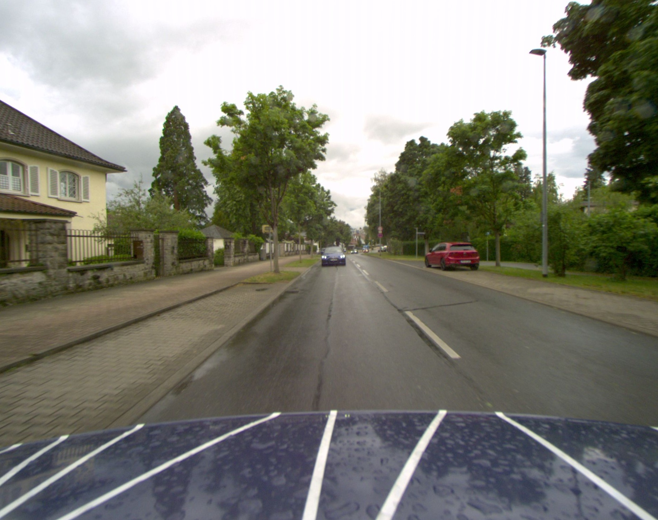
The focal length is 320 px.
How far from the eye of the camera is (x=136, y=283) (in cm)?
1202

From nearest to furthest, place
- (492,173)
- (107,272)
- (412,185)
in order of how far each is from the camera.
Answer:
1. (107,272)
2. (492,173)
3. (412,185)

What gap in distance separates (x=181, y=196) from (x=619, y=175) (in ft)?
178

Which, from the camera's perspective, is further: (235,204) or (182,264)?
(235,204)

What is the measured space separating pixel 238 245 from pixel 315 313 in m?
17.9

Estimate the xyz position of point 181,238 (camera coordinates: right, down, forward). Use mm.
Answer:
(-7175, -1061, 15764)

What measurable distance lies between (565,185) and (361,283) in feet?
84.9

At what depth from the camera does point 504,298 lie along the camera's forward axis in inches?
348

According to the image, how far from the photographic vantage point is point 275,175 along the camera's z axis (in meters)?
15.0

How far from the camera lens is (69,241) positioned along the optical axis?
30.3ft

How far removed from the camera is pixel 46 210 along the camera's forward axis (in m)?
15.6

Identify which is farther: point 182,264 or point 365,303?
point 182,264

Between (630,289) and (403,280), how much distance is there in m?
7.21

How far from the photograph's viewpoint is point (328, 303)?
30.4ft

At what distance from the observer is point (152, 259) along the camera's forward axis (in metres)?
13.0

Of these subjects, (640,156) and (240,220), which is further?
(240,220)

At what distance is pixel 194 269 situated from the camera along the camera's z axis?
16735mm

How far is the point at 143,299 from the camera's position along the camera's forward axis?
9.05 meters

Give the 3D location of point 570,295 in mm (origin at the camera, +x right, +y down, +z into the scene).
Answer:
(6677, 963, 8872)

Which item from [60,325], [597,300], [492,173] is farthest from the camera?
[492,173]

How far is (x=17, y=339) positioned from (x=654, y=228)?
17.4 m

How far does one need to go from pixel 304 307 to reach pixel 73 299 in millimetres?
6373

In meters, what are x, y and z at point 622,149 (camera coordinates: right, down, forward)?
(6.95, -2.62, 7.46)
